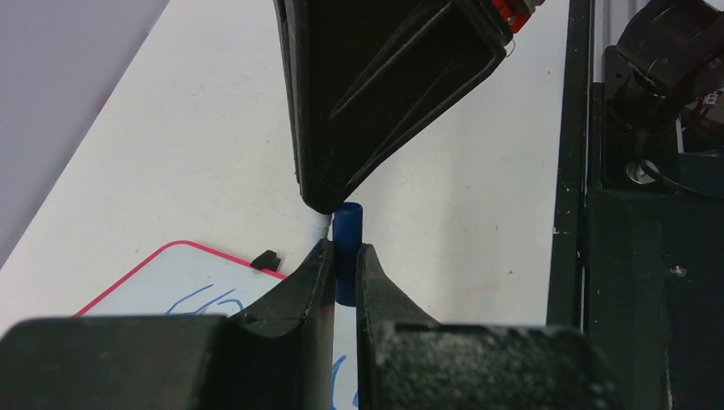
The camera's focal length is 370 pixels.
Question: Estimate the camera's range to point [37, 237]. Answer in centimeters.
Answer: approx. 52.6 cm

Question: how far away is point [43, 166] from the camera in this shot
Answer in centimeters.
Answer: approx. 55.4 cm

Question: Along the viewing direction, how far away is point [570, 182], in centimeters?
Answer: approx. 40.7 cm

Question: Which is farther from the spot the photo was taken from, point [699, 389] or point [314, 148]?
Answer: point [699, 389]

